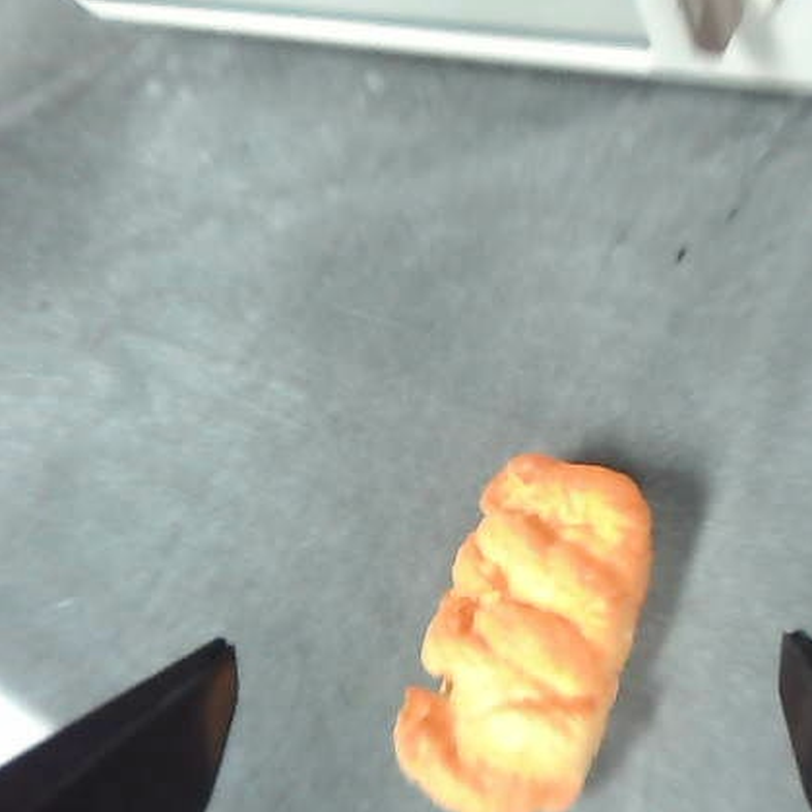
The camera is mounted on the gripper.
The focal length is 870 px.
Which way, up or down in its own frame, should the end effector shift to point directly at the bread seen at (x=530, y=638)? It's down in the gripper's frame.
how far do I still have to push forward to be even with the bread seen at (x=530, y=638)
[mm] About 107 millimetres.
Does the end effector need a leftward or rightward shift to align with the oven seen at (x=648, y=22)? Pretty sure it's right.
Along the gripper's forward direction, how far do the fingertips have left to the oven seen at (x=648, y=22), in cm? I'd say 20.8 centimetres.
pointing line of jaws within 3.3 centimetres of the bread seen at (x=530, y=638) Nope.
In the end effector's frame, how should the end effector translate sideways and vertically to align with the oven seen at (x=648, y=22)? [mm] Go 44 millimetres right and 100 millimetres up.
